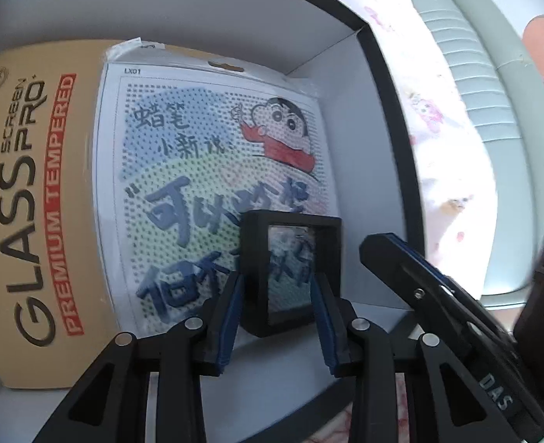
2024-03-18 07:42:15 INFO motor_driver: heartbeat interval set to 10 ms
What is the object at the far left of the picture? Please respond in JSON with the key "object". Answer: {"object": "brown screen protector package"}
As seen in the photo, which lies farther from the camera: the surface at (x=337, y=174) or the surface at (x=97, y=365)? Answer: The surface at (x=337, y=174).
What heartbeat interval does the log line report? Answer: The log line reports a heartbeat interval of 10 ms.
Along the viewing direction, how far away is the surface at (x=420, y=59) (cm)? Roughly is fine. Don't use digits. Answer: Thirty-seven centimetres.
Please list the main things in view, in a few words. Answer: Gripper, open box, brown package, patterned sheet, black frame
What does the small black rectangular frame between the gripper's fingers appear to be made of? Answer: It appears to be made of plastic.
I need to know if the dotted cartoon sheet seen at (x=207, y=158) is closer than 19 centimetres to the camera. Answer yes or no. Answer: Yes.
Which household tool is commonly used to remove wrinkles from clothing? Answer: A clothes iron
